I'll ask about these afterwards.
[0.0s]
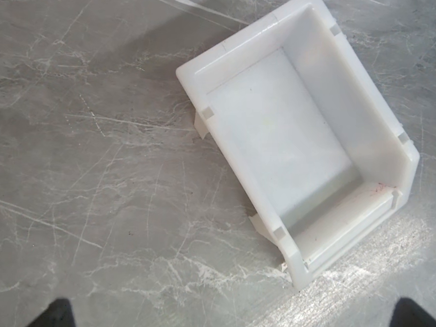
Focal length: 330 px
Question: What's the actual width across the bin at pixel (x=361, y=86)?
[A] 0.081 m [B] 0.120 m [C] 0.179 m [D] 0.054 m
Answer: [B]

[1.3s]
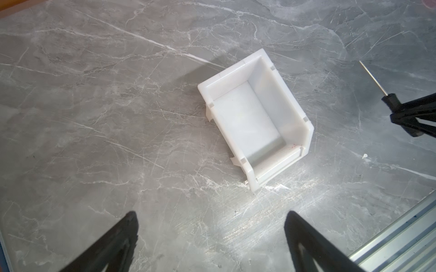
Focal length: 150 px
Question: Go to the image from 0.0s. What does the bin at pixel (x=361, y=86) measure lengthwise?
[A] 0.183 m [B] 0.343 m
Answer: [A]

